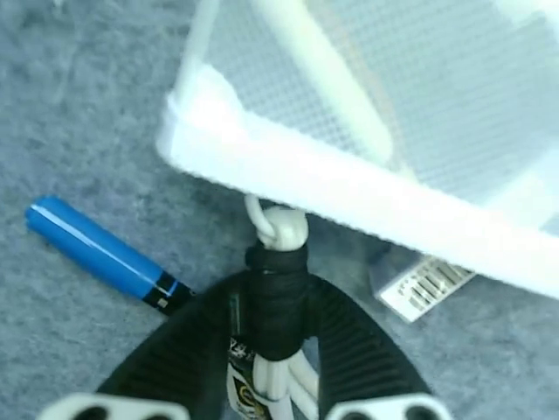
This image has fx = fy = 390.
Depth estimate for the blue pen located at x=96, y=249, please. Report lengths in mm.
114 mm

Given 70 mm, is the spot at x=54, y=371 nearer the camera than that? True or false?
false

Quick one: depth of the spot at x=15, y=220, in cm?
12.0 cm

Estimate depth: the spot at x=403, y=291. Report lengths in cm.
10.8 cm

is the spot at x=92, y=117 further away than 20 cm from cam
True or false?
false

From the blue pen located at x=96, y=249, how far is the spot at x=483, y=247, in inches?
4.0 in

